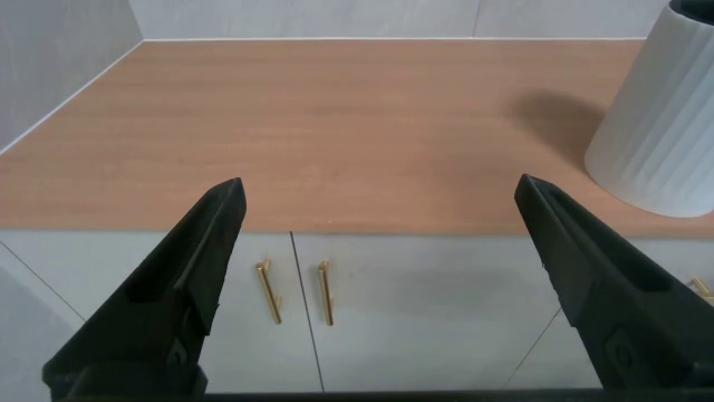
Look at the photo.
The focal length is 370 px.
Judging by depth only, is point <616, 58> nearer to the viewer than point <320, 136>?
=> no
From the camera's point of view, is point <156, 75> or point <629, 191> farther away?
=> Point <156, 75> is deeper.
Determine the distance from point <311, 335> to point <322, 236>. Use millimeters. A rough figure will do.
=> Around 334 millimetres, point to point.
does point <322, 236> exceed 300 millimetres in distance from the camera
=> yes
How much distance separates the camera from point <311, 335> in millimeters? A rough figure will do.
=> It's roughly 695 millimetres from the lens.
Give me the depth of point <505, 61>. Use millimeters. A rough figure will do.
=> That's 781 millimetres.
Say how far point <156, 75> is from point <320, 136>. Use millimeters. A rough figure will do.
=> 419 millimetres or so.
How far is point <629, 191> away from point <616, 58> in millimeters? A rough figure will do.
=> Close to 519 millimetres.
